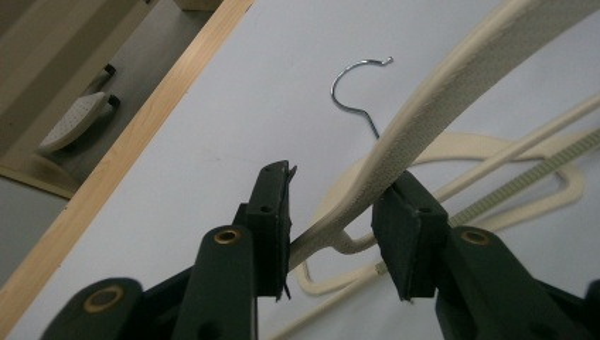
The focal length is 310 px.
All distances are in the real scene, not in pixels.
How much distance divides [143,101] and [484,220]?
65.80 inches

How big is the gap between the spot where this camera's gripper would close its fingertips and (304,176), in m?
0.10

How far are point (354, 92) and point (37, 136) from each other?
1287 mm

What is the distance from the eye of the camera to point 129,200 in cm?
27.9

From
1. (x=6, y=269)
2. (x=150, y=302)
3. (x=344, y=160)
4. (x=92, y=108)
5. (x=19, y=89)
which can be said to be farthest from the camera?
(x=92, y=108)

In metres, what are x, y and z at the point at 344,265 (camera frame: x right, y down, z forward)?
(0.025, 0.055, 0.176)

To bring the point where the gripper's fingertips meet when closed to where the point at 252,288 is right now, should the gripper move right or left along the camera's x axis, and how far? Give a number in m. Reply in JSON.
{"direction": "left", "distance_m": 0.018}

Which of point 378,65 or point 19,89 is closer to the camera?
point 378,65

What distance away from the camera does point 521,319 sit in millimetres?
47

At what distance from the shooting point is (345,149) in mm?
210

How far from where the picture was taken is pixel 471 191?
0.545 ft

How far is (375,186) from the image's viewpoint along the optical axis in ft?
0.28

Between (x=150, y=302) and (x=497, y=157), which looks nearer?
(x=150, y=302)

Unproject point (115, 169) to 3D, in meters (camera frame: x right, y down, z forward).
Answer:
(-0.208, -0.001, 0.343)

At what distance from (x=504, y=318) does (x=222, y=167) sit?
0.23 meters

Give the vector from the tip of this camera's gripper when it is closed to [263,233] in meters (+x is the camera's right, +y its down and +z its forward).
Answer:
(-0.019, 0.008, -0.037)

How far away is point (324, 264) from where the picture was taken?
181 millimetres

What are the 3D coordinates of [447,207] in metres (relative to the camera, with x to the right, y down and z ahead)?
(0.081, 0.021, 0.167)

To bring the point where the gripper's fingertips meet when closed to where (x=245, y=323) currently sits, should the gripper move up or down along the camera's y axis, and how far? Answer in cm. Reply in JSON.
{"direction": "down", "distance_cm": 1.7}

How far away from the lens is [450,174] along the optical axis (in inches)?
6.88

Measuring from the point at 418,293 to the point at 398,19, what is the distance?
23.1 centimetres

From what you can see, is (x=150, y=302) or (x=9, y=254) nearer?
(x=150, y=302)

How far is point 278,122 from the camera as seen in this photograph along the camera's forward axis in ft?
0.81

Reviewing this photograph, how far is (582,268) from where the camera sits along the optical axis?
0.13m

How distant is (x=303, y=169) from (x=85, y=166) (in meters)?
1.64

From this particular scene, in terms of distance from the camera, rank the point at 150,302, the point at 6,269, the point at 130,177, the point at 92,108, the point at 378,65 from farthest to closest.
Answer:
the point at 92,108
the point at 6,269
the point at 130,177
the point at 378,65
the point at 150,302

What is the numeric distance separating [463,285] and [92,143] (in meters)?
1.85
